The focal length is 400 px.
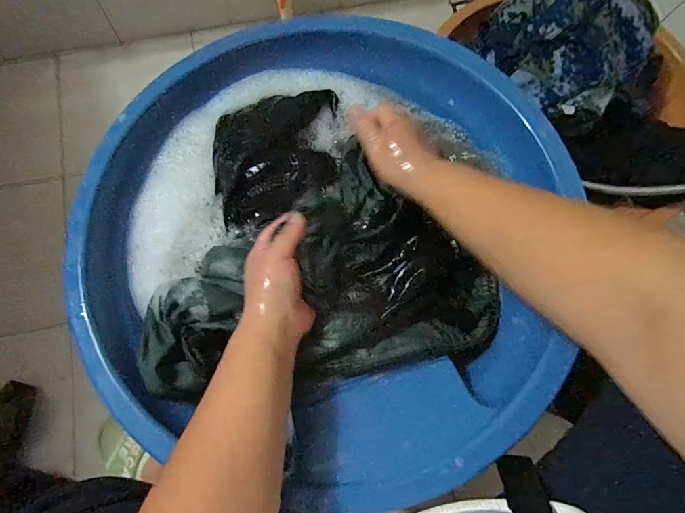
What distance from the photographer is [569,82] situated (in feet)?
2.015

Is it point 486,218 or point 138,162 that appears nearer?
point 486,218

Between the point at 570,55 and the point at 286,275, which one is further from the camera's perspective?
the point at 570,55

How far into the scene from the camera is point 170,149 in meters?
0.447

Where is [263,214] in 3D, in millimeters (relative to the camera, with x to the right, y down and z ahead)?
(-88, -45, 426)

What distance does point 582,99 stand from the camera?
62.2 centimetres

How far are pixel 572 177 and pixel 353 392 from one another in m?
0.284

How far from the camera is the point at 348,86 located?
0.487 m

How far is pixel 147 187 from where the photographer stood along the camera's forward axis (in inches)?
17.04

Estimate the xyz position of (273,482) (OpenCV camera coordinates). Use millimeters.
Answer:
(-48, 155, 269)

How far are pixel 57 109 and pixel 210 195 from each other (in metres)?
0.687

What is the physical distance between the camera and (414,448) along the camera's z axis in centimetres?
34.2

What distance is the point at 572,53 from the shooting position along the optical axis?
603mm

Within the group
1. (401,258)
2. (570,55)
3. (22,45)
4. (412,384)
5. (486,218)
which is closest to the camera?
(486,218)

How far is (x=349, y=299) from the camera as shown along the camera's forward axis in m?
0.380

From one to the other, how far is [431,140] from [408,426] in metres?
0.312

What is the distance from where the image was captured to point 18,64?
0.753 metres

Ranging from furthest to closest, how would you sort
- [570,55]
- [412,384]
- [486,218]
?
[570,55], [412,384], [486,218]

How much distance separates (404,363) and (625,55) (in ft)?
1.920

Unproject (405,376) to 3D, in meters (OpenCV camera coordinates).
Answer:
(0.055, 0.110, 0.370)

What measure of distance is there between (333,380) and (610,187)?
0.535 metres

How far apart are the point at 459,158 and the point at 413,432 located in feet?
0.987

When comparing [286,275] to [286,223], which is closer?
[286,275]
